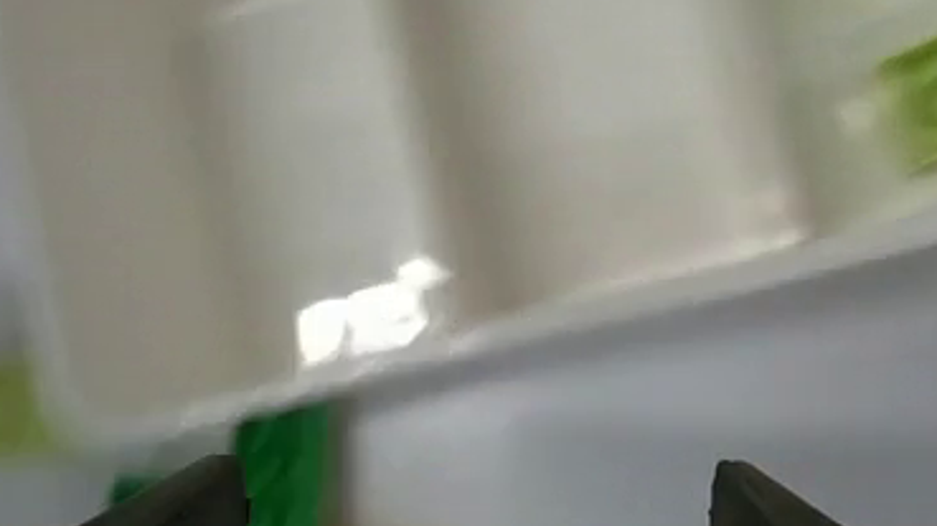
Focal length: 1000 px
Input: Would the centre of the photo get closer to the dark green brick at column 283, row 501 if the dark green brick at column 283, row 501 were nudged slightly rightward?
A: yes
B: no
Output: A
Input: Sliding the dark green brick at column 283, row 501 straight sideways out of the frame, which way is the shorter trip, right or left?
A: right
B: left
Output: B
